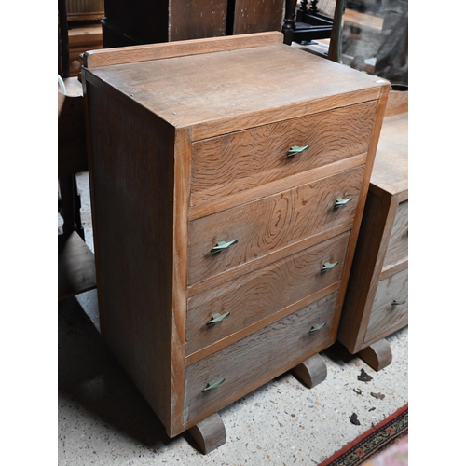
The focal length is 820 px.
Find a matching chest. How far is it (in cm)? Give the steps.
Position in the image: (381, 253)
Opposite edges: (368, 362), (394, 93)
Apparent size = sqrt((394 - 368)^2 + (362 - 93)^2) = 270 px
Physical size ≈ 83.9 cm
Distance = focal length * physical size / apparent size = 820 * 83.9 / 270 = 254.8 cm
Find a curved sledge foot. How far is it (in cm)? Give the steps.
Position in the image: (209, 433)
Opposite edges: (199, 448), (219, 416)
Apparent size = sqrt((219 - 199)^2 + (448 - 416)^2) = 38 px
Physical size ≈ 11.1 cm
Distance = focal length * physical size / apparent size = 820 * 11.1 / 38 = 239.5 cm
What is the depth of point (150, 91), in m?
1.981
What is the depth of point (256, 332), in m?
2.379
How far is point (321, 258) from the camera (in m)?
2.397
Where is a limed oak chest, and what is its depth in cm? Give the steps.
Position in the image: (223, 214)
Opposite edges: (200, 446), (242, 35)
Apparent size = sqrt((242 - 200)^2 + (446 - 35)^2) = 413 px
Physical size ≈ 108.8 cm
Distance = focal length * physical size / apparent size = 820 * 108.8 / 413 = 216.0 cm
